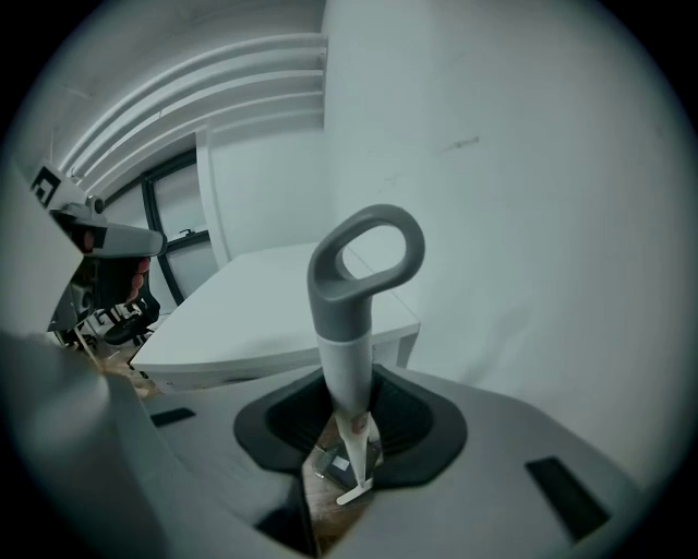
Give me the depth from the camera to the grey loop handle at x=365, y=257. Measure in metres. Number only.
0.540
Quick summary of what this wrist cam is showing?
A gripper is around an upright white stick with a grey loop handle, in a room with a white table, white walls and a dark-framed window or door.
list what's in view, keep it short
loop-handled stick, gripper, white table, wall, dark chair
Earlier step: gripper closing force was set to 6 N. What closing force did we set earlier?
The closing force was set to 6 N.
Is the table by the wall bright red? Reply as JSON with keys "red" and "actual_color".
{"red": false, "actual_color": "white"}
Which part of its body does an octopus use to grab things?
An octopus grabs things with its sucker-lined arms.
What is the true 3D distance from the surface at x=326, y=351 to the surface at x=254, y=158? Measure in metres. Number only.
1.559
